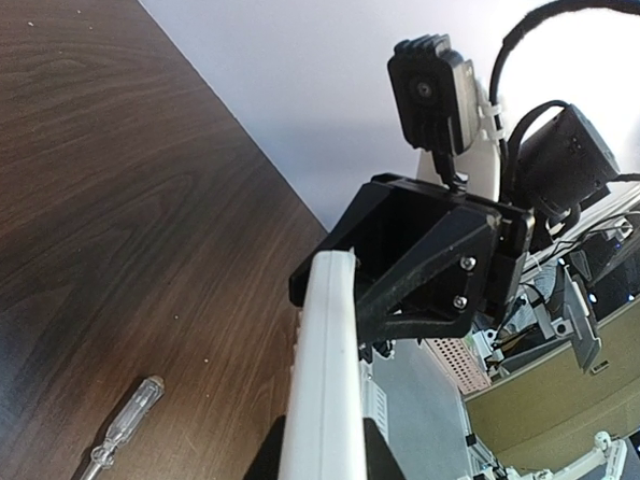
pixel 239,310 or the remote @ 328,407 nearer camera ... the remote @ 328,407
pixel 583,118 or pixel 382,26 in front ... pixel 583,118
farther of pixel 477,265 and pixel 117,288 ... pixel 117,288
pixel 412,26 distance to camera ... 22.2 in
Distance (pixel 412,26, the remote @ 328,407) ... 26.4 in
